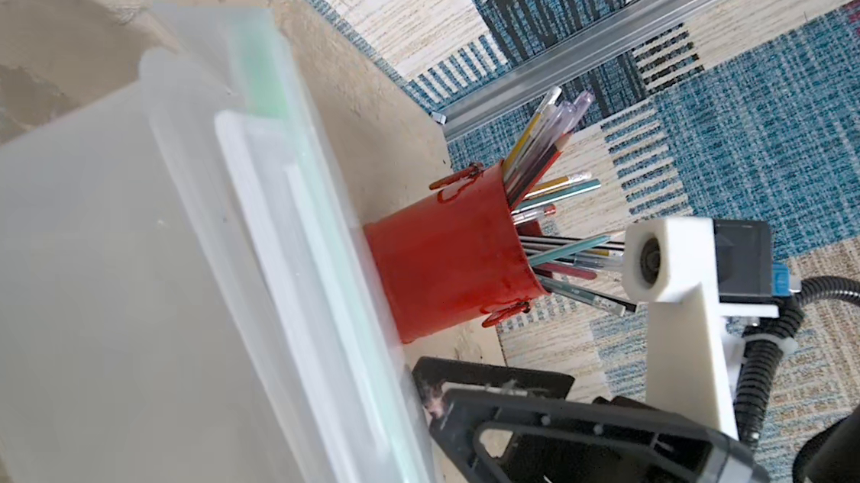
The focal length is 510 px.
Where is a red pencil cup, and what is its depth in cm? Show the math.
Position in the image: (443, 246)
Edge pixels: (429, 195), (473, 317)
Apparent size = sqrt((473 - 429)**2 + (317 - 195)**2) = 130 px
Physical size ~ 8.3 cm
Depth = focal length * physical size / apparent size = 510 * 8.3 / 130 = 32.6 cm
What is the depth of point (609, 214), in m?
0.605
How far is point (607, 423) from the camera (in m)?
0.158
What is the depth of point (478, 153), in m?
0.686
